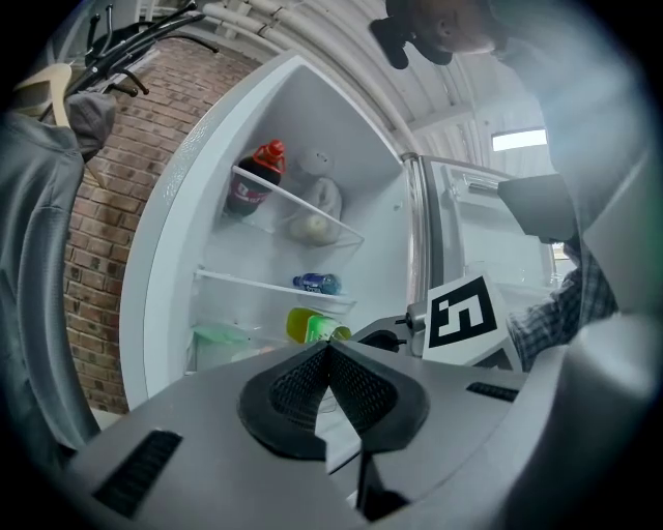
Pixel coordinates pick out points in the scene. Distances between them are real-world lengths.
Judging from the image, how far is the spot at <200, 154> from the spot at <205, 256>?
Around 41.7cm, point to point.

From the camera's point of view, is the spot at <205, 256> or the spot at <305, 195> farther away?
The farther one is the spot at <305, 195>.

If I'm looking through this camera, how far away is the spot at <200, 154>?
I'd estimate 9.5cm.

